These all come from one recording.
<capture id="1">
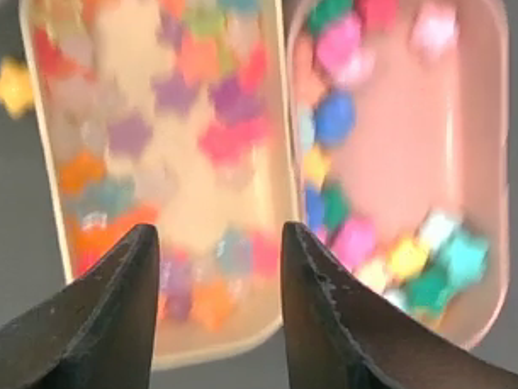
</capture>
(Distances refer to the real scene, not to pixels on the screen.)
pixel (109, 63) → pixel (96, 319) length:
0.218 meters
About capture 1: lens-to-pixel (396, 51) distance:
0.323 meters
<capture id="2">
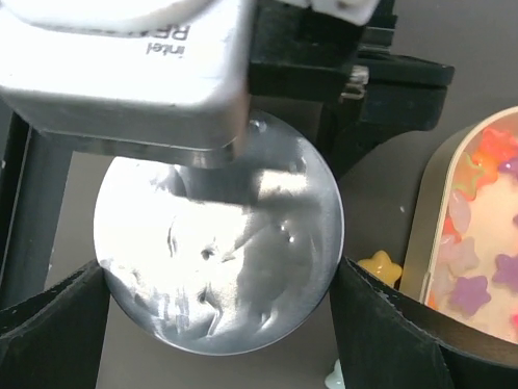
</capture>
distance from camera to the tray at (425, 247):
0.193 meters
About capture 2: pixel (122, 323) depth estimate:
0.233 meters
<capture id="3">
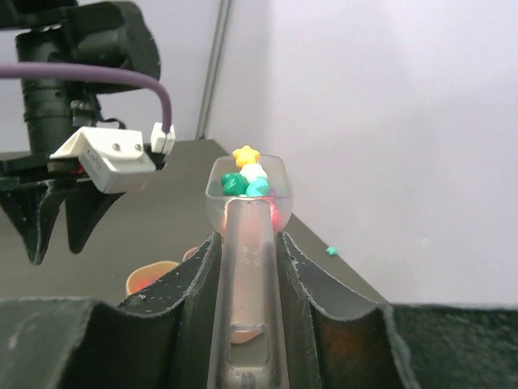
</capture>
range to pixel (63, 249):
0.559 meters
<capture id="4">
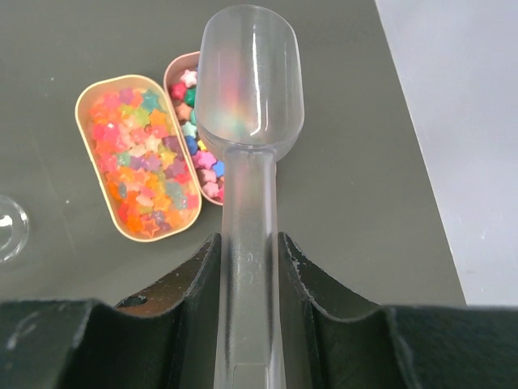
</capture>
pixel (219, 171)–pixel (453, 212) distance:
0.369 meters
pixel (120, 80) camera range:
0.361 meters
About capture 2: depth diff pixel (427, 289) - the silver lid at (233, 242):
0.054 meters
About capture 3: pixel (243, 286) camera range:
0.120 meters
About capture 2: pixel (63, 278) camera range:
0.235 meters
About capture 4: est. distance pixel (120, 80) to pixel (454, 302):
0.595 meters
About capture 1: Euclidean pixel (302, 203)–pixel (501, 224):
0.109 meters
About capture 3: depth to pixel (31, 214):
0.288 meters
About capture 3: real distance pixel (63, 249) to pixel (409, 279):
0.662 meters
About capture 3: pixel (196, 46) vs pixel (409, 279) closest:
pixel (409, 279)
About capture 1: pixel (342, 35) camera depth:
0.285 meters
